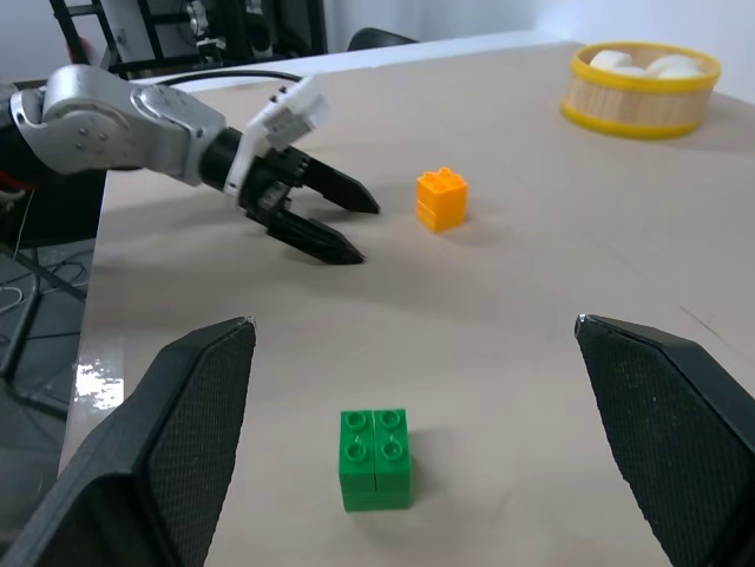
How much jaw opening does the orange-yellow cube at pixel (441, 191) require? Roughly 3.9 centimeters.
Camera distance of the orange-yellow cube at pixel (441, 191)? Depth: 35.4 centimeters.
